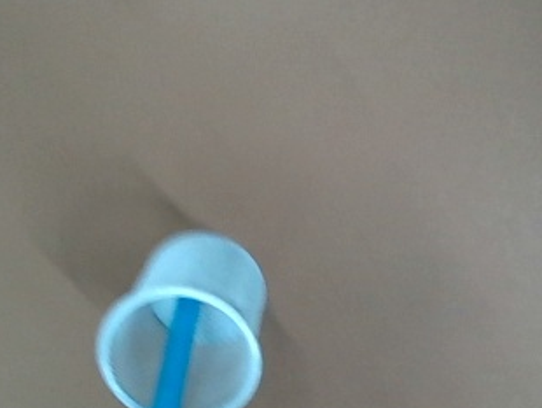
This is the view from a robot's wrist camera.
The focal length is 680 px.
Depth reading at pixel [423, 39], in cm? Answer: 40.6cm
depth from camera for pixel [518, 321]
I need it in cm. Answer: 46.1cm
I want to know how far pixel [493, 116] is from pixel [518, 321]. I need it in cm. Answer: 14.9cm
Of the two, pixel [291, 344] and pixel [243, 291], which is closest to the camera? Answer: pixel [243, 291]
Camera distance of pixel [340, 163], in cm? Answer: 43.3cm
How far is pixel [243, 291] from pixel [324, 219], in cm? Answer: 7.4cm
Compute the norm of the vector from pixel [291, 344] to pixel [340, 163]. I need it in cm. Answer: 13.5cm
